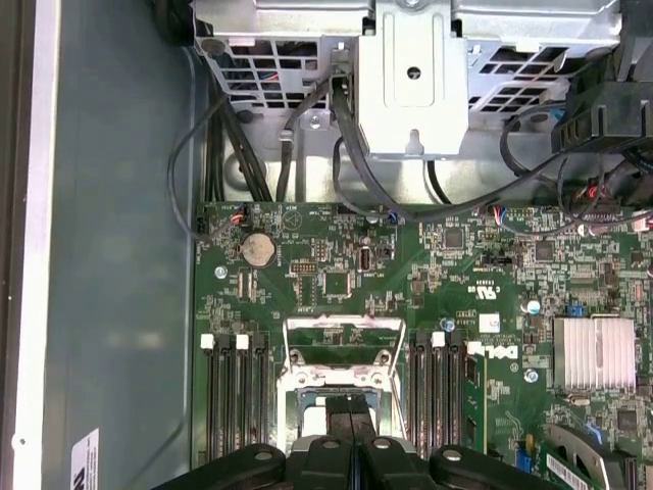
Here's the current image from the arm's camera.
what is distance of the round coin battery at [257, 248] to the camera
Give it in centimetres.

about 24.8cm

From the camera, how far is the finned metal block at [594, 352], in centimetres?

about 24.5cm

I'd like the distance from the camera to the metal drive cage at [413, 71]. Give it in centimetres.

about 17.8cm

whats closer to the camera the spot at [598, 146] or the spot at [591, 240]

the spot at [598, 146]

